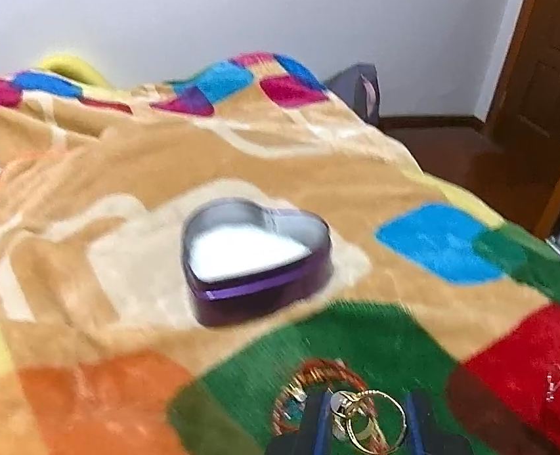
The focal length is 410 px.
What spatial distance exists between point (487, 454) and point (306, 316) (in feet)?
0.425

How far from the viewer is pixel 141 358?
212 millimetres

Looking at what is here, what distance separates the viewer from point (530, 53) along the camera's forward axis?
1625 mm

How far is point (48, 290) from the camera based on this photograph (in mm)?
254

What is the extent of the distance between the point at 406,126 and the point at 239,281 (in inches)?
77.59

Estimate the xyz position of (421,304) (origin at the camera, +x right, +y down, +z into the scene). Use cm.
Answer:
(8.8, 4.7, 23.9)

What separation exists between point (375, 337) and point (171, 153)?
260 mm

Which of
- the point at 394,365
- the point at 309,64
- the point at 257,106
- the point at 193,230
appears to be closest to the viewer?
the point at 394,365

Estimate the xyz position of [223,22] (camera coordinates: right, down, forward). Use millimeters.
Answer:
(-243, -763, 1364)

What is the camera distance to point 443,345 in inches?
8.24

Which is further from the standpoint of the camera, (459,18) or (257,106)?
(459,18)

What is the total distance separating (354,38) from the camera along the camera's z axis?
1.587 metres

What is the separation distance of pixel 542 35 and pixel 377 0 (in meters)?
0.848

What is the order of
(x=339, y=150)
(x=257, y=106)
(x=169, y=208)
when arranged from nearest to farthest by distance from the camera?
(x=169, y=208) < (x=339, y=150) < (x=257, y=106)

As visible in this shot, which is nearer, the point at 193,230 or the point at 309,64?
the point at 193,230

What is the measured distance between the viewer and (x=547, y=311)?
8.92 inches

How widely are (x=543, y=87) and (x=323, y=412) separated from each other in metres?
2.090

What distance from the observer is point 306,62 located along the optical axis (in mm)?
1584

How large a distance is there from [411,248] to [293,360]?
0.445 ft

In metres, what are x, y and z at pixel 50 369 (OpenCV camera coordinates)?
(-0.128, 0.067, 0.183)

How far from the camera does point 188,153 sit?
1.235ft

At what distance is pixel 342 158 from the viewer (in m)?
0.414

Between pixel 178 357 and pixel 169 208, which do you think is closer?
pixel 178 357
